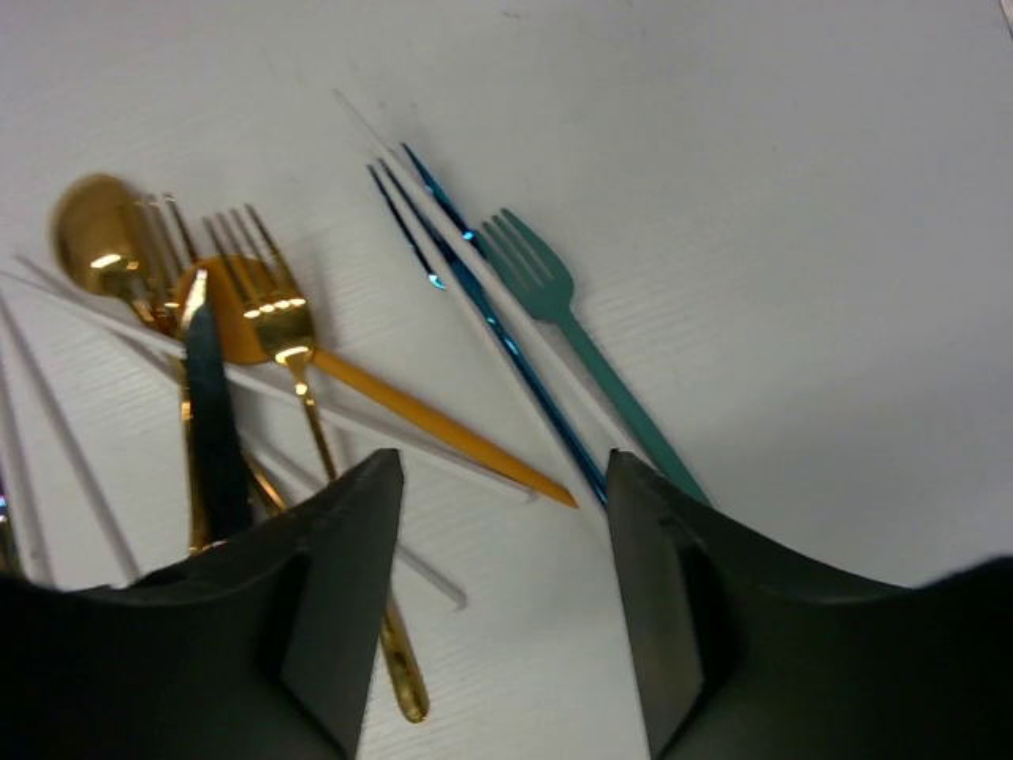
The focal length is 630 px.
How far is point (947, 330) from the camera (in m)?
0.24
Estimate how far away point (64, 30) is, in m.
0.25
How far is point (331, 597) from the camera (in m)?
0.10
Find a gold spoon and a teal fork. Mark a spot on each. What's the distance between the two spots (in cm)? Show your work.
Gold spoon: at (95, 230), depth ≈ 24.9 cm
Teal fork: at (564, 309), depth ≈ 24.4 cm
Difference in the image plane ≈ 19.1 cm
Depth difference = 24.9 − 24.4 = 0.5 cm
Total distance = √(difference in the image plane² + depth difference²) = √(19.1² + 0.5²) = 19.1 cm
